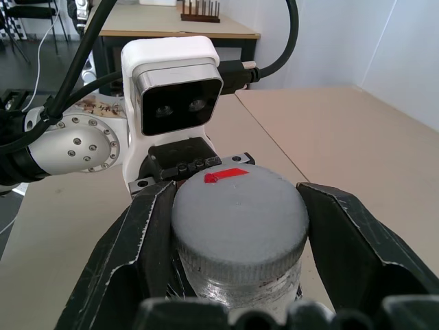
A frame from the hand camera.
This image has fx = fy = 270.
Can the hand, opened 2.8 centimeters, get around the lid at pixel (239, 214)? Answer: No
distance camera the lid at pixel (239, 214) Answer: 9.1 centimeters
